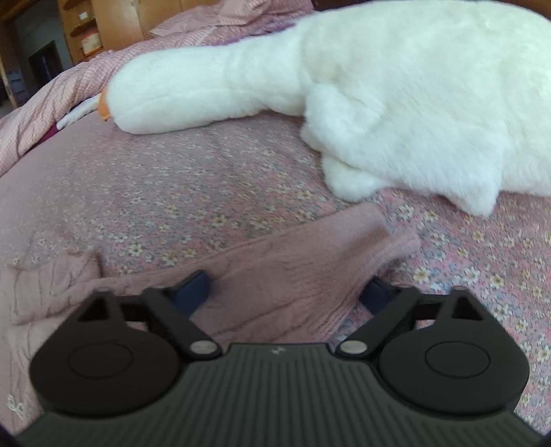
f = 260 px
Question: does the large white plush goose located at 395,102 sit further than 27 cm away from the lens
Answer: Nope.

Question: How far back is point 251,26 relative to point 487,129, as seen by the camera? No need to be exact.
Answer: Along the depth axis, point 251,26 lies beyond point 487,129 by 58 cm.

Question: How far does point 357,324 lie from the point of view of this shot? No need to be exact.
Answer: The scene depth at point 357,324 is 11 cm.

